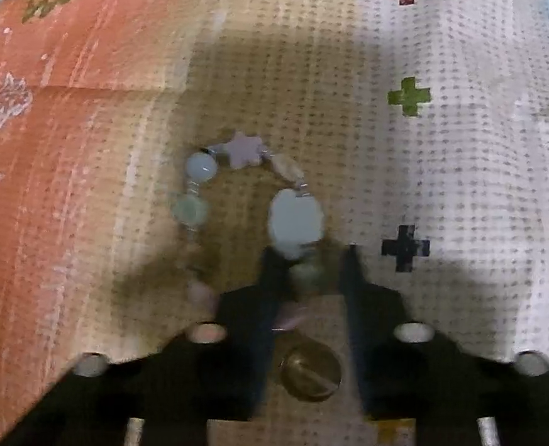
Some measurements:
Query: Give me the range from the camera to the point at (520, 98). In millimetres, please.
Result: Estimated at 125mm.
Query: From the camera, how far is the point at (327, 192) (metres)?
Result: It's roughly 0.129m from the lens.
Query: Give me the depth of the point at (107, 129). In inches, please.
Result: I'd say 5.7in.
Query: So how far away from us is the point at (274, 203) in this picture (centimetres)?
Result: Close to 12.9cm.
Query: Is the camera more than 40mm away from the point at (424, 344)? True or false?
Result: True
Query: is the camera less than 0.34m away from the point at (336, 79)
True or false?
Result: True
